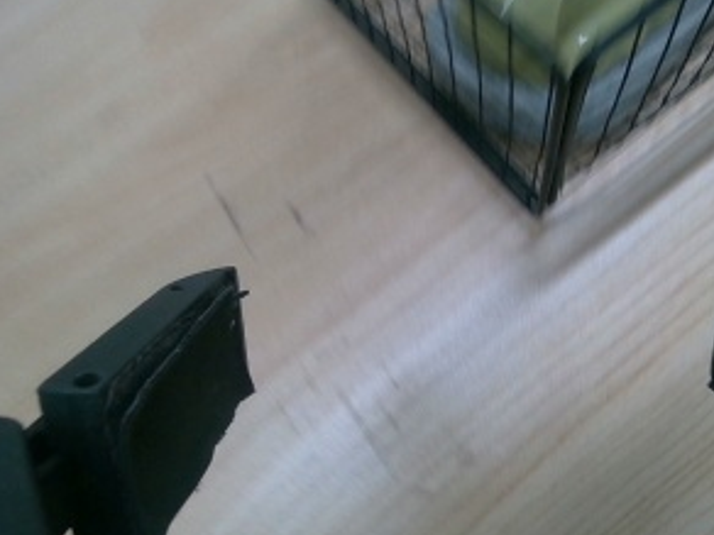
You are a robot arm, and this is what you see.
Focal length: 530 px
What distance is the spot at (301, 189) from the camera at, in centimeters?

It's 20.5 cm away.

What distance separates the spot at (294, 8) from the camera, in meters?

About 0.230 m from the camera.

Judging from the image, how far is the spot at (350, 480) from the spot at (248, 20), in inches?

About 7.5 in.

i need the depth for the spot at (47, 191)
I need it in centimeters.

Roughly 23.5 cm.

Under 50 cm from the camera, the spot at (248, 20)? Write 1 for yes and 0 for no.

1

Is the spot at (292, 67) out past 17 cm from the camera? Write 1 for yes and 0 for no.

1

